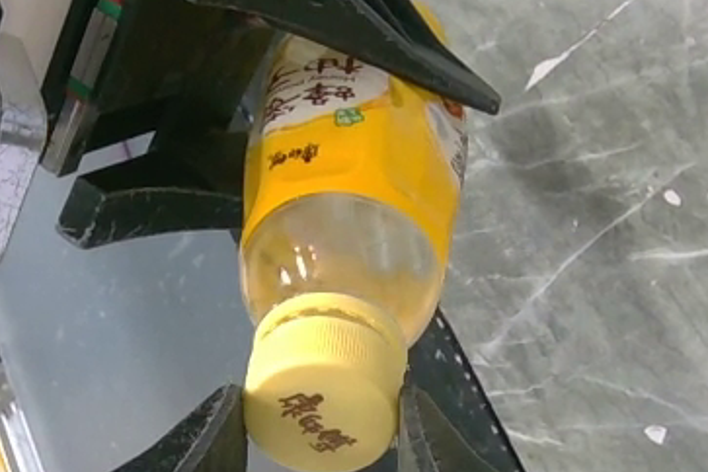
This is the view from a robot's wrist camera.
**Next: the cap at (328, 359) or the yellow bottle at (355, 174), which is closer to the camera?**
The cap

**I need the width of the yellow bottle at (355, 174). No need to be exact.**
48 mm

